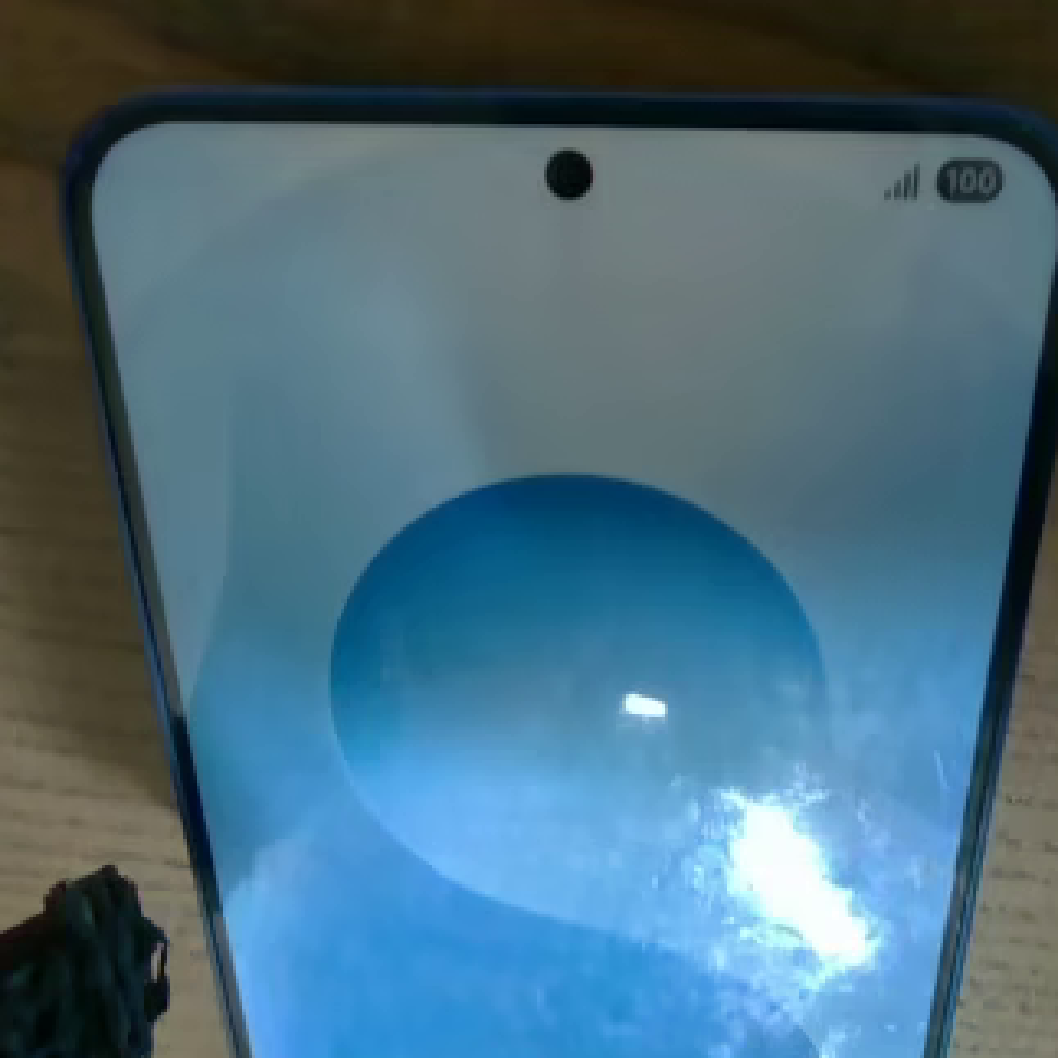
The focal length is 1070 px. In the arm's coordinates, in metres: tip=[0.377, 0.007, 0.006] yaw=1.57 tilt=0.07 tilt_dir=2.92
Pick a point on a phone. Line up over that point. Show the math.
Phone: pixel (581, 371)
Where the gripper would land: (639, 914)
Gap right in the picture ≈ -0.004 m
Gap up in the picture ≈ 0.052 m
Picture right, in the arm's axes = (cos(yaw), sin(yaw)) = (cos(1.57), sin(1.57)) = (0.001, 1.000)
Picture up, in the arm's axes = (-sin(yaw), cos(yaw)) = (-1.000, 0.001)
Move = gap right · picture right + gap up · picture up = -0.004 · (0.001, 1.000) + 0.052 · (-1.000, 0.001) = (-0.052, -0.004) m
New position = tip + move = (0.377, 0.007) + (-0.052, -0.004) = (0.325, 0.003) m
Length of the move = √((-0.052)² + (-0.004)²) = 0.052 m
Lined up to begin with (within 0.02 m)? 0.052 ≥ 0.02, so no
